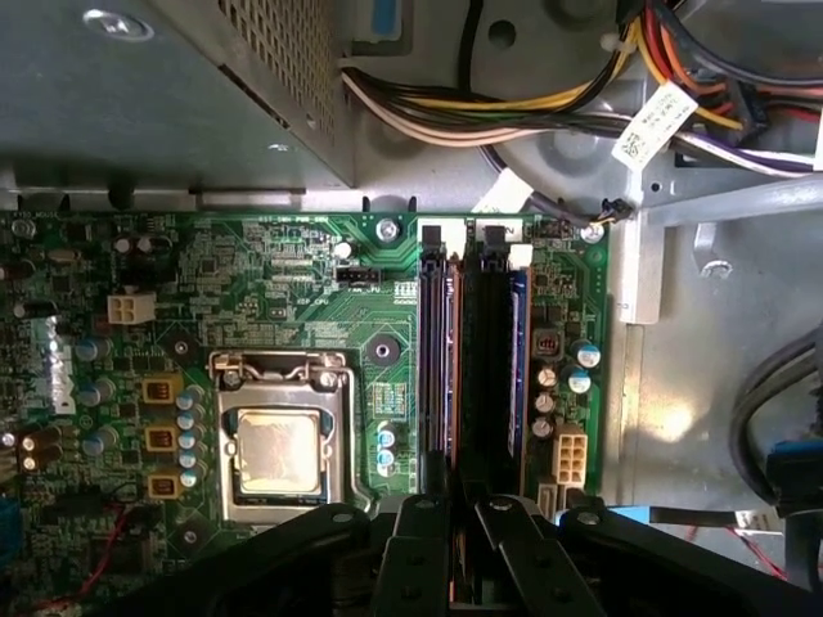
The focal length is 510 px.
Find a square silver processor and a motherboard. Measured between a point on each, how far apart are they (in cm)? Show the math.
Square silver processor: at (278, 440), depth ≈ 18.6 cm
Motherboard: at (219, 373), depth ≈ 18.6 cm
Gap in the image plane ≈ 3.3 cm
Depth gap = 18.6 − 18.6 = 0.0 cm
Total distance = √(gap in the image plane² + depth gap²) = √(3.3² + 0.0²) = 3.3 cm
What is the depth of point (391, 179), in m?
0.187
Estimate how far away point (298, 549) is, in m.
0.091
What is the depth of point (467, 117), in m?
0.172
